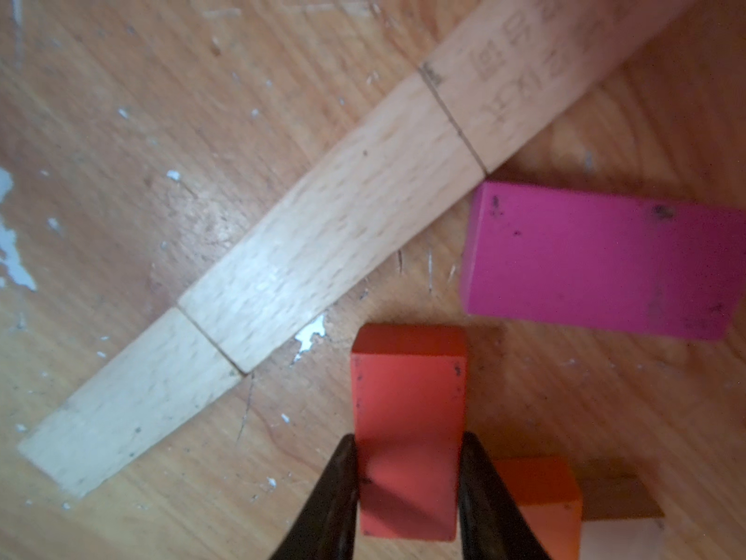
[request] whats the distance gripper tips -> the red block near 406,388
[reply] 2.8 cm.
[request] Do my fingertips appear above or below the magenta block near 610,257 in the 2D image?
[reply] Below.
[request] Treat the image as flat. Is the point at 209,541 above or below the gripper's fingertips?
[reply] Below.
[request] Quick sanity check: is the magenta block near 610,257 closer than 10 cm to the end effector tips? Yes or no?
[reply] Yes.
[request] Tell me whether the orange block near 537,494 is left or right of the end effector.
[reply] Right.
